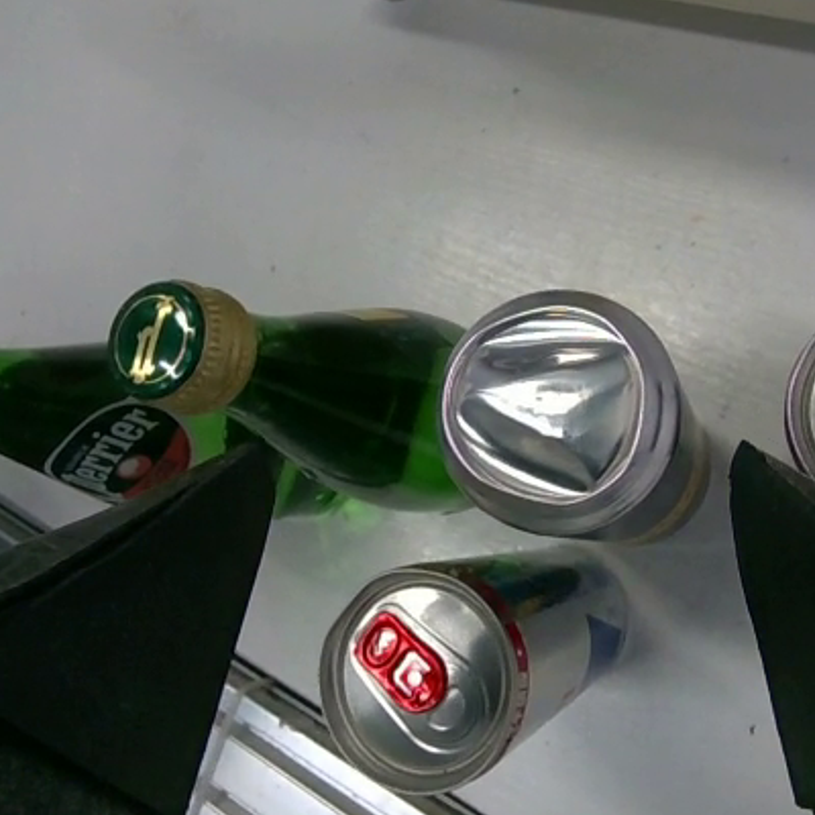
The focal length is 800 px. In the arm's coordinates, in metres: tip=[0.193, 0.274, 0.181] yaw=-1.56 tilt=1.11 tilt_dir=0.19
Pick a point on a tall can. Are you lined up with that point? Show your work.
Tall can: pixel (575, 439)
Spot straight below the gripper: (542, 476)
Offset right in the picture ≈ 0.007 m
Offset up in the picture ≈ 0.008 m
Picture right, in the arm's axes = (cos(yaw), sin(yaw)) = (cos(-1.56), sin(-1.56)) = (0.011, -1.000)
Picture up, in the arm's axes = (-sin(yaw), cos(yaw)) = (1.000, 0.011)
Move = offset right · picture right + offset up · picture up = 0.007 · (0.011, -1.000) + 0.008 · (1.000, 0.011) = (0.008, -0.007) m
Target = tip + move = (0.193, 0.274) + (0.008, -0.007) = (0.201, 0.267) m
Distance to move = √(0.008² + (-0.007)²) = 0.011 m
Lined up (within 0.02 m)? 0.011 < 0.02, so yes
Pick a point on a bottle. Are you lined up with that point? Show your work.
Bottle: pixel (49, 408)
Spot straight below the gripper: (542, 476)
Offset right in the picture ≈ -0.146 m
Offset up in the picture ≈ 0.022 m
Picture right, in the arm's axes = (cos(yaw), sin(yaw)) = (cos(-1.56), sin(-1.56)) = (0.011, -1.000)
Picture up, in the arm's axes = (-sin(yaw), cos(yaw)) = (1.000, 0.011)
Move = offset right · picture right + offset up · picture up = -0.146 · (0.011, -1.000) + 0.022 · (1.000, 0.011) = (0.020, 0.146) m
Target = tip + move = (0.193, 0.274) + (0.020, 0.146) = (0.213, 0.420) m
Distance to move = √(0.020² + 0.146²) = 0.147 m
Lined up (within 0.02 m)? 0.147 ≥ 0.02, so no
